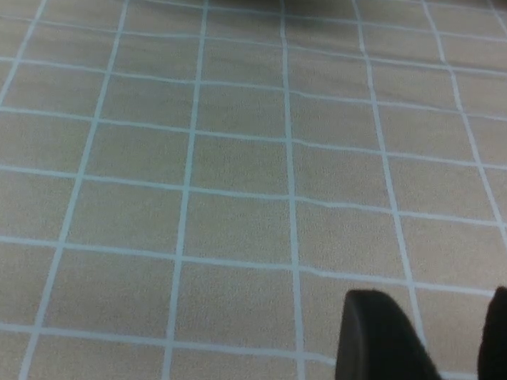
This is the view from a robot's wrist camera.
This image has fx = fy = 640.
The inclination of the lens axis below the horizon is 47°.
